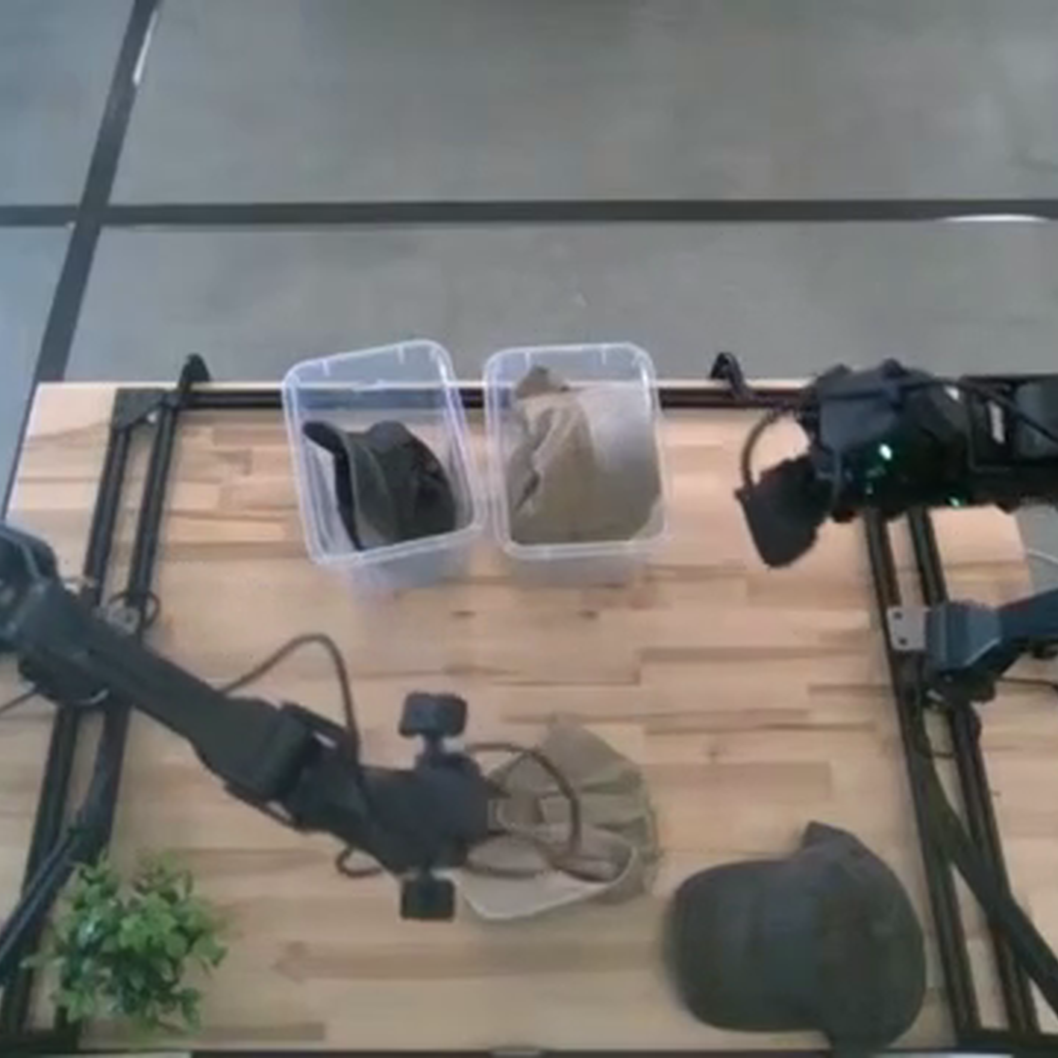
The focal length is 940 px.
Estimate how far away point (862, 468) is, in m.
0.68
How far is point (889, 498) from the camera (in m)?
0.67
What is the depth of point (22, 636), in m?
0.63
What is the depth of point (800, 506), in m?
0.69
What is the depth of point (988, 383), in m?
0.62
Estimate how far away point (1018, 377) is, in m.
0.61
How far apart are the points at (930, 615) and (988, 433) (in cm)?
39.8
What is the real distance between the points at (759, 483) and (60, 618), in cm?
50.6
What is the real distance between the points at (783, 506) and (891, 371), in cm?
12.4
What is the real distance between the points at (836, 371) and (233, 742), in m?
0.52
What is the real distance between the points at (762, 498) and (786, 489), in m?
0.02
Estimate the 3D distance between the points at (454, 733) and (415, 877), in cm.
11.8
